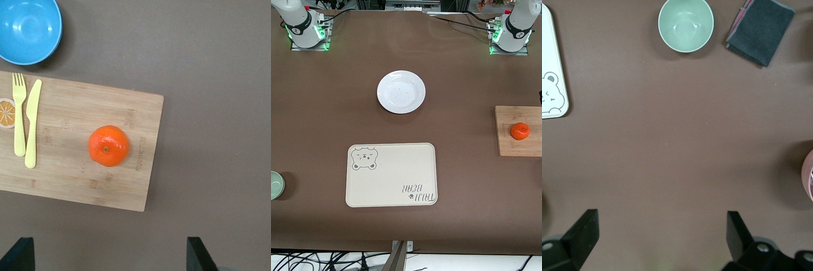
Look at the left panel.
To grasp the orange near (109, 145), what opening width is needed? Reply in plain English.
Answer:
About 7.3 cm, judging by the image.
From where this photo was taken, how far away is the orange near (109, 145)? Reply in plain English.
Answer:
Around 44.2 cm.
